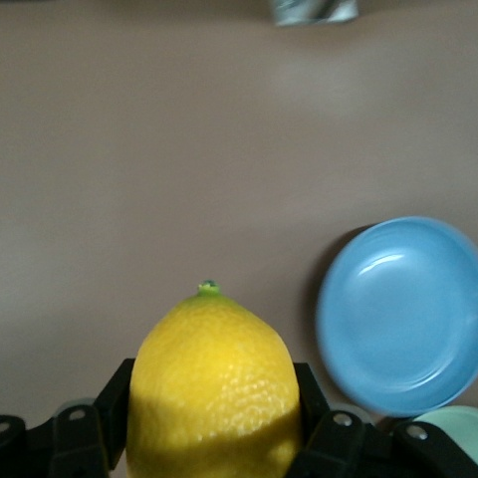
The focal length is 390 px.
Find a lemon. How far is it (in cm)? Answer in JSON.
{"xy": [213, 383], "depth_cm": 10.8}
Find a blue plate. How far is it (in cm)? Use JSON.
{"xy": [406, 313], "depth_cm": 40.0}
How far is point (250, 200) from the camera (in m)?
0.377
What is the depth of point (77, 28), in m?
0.351
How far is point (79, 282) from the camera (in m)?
0.340
